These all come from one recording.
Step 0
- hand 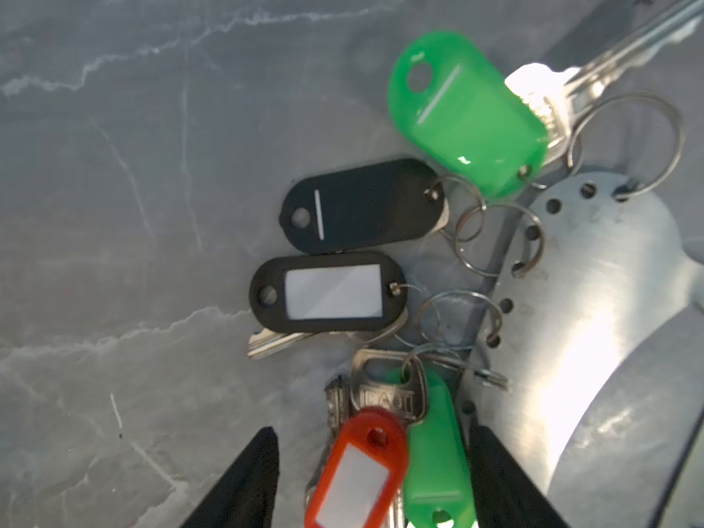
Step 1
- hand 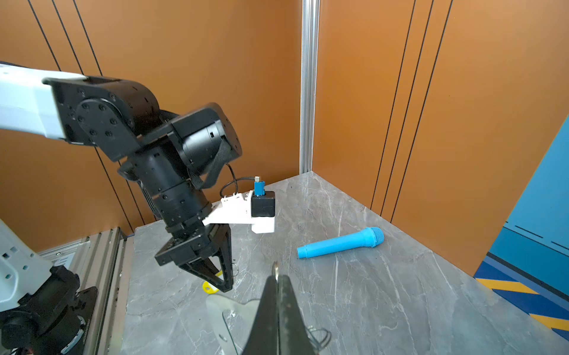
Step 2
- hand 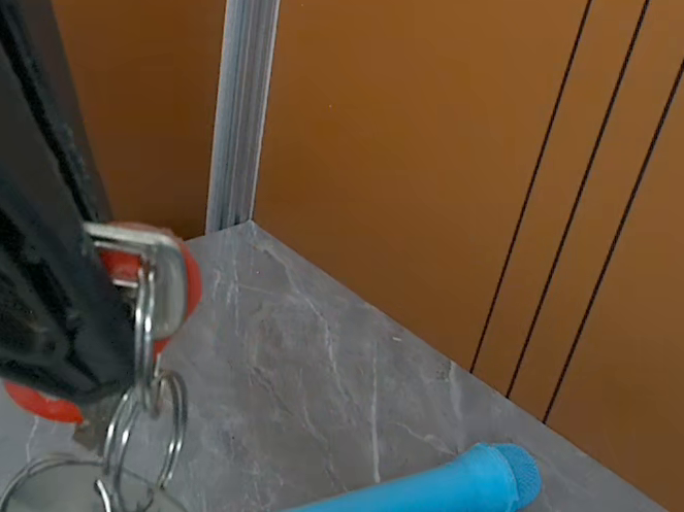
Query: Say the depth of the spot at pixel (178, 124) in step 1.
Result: about 8.7 inches
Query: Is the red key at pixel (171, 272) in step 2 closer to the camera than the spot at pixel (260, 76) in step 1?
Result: yes
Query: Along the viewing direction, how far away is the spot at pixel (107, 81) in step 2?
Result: about 26.3 inches
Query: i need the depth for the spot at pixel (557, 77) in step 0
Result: about 3.4 inches
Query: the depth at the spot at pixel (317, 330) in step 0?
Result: about 4.1 inches
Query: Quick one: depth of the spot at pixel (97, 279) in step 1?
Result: about 19.1 inches
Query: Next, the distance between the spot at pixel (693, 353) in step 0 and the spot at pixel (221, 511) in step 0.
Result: about 4.9 inches
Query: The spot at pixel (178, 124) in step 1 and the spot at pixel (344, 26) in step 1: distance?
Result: about 24.0 inches
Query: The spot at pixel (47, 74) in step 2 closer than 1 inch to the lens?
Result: no
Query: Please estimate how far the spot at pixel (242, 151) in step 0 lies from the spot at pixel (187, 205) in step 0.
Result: about 1.0 inches
